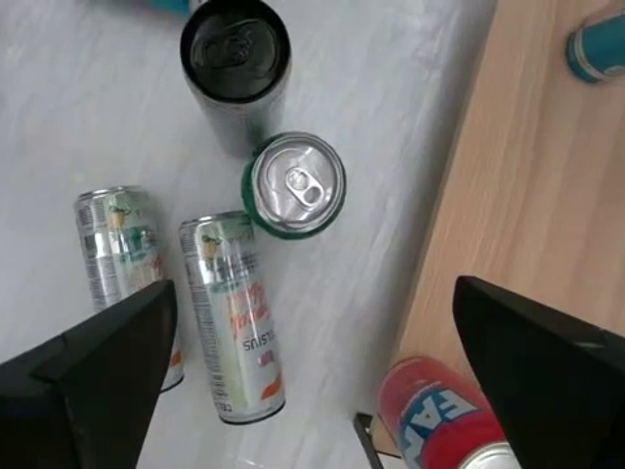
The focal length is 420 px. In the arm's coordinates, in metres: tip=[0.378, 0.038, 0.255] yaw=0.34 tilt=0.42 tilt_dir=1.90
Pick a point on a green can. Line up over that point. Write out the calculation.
Green can: at (294, 175)
Where the gripper would land: (286, 275)
Error right in the picture ≈ 0.000 m
Error up in the picture ≈ 0.060 m
Picture right, in the arm's axes = (cos(yaw), sin(yaw)) = (cos(0.34), sin(0.34)) = (0.943, 0.333)
Picture up, in the arm's axes = (-sin(yaw), cos(yaw)) = (-0.333, 0.943)
Move = error right × picture right + error up × picture up = 0.000 × (0.943, 0.333) + 0.060 × (-0.333, 0.943) = (-0.020, 0.057) m
Goal = tip + move = (0.378, 0.038) + (-0.020, 0.057) = (0.358, 0.095) m
Distance to move = √((-0.020)² + 0.057²) = 0.060 m
Lined up before moving (within 0.02 m)? 0.060 ≥ 0.02, so no
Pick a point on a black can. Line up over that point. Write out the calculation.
Black can: at (233, 39)
Where the gripper would land: (286, 275)
Error right in the picture ≈ -0.032 m
Error up in the picture ≈ 0.120 m
Picture right, in the arm's axes = (cos(yaw), sin(yaw)) = (cos(0.34), sin(0.34)) = (0.943, 0.333)
Picture up, in the arm's axes = (-sin(yaw), cos(yaw)) = (-0.333, 0.943)
Move = error right × picture right + error up × picture up = -0.032 × (0.943, 0.333) + 0.120 × (-0.333, 0.943) = (-0.070, 0.103) m
Goal = tip + move = (0.378, 0.038) + (-0.070, 0.103) = (0.308, 0.141) m
Distance to move = √((-0.070)² + 0.103²) = 0.125 m
Lined up before moving (within 0.02 m)? 0.125 ≥ 0.02, so no
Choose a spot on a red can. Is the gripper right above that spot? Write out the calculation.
Red can: at (439, 421)
Where the gripper would land: (286, 275)
Error right in the picture ≈ 0.080 m
Error up in the picture ≈ -0.075 m
Picture right, in the arm's axes = (cos(yaw), sin(yaw)) = (cos(0.34), sin(0.34)) = (0.943, 0.333)
Picture up, in the arm's axes = (-sin(yaw), cos(yaw)) = (-0.333, 0.943)
Move = error right × picture right + error up × picture up = 0.080 × (0.943, 0.333) + (-0.075) × (-0.333, 0.943) = (0.100, -0.044) m
Goal = tip + move = (0.378, 0.038) + (0.100, -0.044) = (0.478, -0.006) m
Distance to move = √(0.100² + (-0.044)²) = 0.109 m
Lined up (within 0.02 m)? 0.109 ≥ 0.02, so no
